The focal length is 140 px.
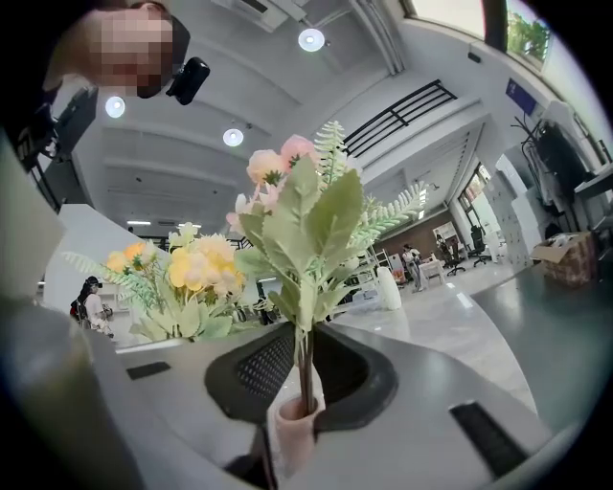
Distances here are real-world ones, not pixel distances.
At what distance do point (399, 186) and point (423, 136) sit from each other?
1319 millimetres

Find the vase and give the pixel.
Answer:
(288, 436)

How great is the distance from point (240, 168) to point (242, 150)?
0.763 metres

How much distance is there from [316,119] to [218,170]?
3785mm

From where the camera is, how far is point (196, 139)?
3127 mm

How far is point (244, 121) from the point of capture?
10.517ft

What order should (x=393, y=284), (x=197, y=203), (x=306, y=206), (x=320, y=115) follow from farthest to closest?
(x=197, y=203), (x=320, y=115), (x=393, y=284), (x=306, y=206)

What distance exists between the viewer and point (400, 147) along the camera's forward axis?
5.568 ft

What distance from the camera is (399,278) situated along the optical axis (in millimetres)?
4662

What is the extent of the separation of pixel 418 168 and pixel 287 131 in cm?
394.0

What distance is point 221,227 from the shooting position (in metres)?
6.890

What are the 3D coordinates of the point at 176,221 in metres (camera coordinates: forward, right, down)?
(5.454, -6.241, -1.359)

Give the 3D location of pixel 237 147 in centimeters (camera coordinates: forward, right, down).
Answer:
(394.0, -233.6, -340.1)

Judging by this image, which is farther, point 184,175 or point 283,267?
point 184,175

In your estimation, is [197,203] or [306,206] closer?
[306,206]

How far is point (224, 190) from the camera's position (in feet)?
17.406

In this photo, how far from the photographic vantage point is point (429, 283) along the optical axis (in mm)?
3030

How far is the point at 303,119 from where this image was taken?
343.4 cm
